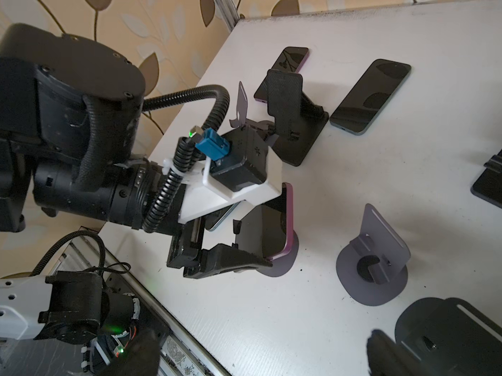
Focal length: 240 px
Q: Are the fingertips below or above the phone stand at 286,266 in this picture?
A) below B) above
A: A)
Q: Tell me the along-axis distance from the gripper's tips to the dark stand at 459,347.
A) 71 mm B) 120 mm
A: A)
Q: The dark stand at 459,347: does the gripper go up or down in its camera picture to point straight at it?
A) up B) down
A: B)
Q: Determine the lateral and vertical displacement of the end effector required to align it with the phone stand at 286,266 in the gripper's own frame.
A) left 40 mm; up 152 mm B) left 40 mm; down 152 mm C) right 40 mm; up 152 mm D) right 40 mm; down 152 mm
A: D)
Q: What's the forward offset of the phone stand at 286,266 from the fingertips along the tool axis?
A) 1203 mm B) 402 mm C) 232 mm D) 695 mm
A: C)
